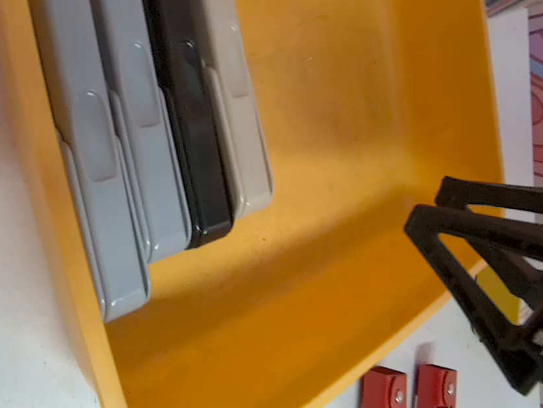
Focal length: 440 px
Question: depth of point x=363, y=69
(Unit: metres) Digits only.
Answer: 0.375

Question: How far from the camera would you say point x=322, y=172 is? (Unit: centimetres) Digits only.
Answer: 33.3

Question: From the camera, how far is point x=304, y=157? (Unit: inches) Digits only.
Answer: 12.6

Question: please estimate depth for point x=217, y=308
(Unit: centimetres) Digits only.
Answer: 25.7

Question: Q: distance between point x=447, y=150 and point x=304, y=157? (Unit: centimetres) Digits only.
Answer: 15.3

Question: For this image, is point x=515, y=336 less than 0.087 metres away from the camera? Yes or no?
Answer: No

